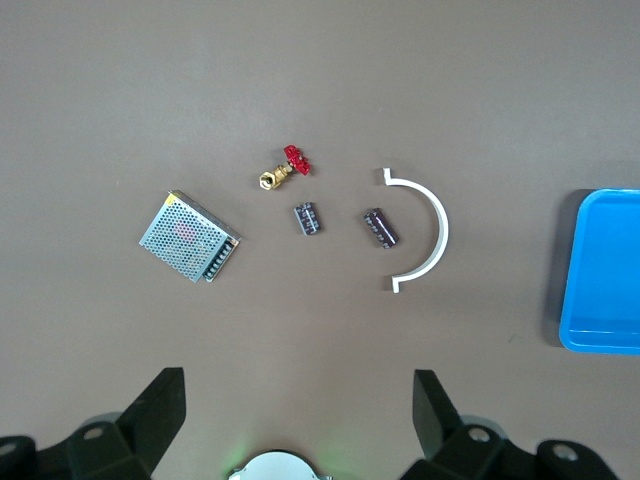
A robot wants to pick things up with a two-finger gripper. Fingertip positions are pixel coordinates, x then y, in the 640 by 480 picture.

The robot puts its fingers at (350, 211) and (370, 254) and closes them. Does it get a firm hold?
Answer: No

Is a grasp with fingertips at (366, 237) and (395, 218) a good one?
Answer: Yes

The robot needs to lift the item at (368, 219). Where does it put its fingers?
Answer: [[368, 235], [394, 217]]

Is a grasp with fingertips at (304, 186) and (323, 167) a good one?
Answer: No

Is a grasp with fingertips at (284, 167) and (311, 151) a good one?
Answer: Yes

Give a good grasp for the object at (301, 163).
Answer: [[288, 167], [308, 152]]

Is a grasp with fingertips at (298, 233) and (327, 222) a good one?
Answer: Yes

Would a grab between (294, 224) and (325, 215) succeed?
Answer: Yes

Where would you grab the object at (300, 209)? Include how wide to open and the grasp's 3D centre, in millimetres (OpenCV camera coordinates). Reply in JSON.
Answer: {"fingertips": [[295, 223], [322, 211]], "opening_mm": 47, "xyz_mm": [-24, -42, 622]}

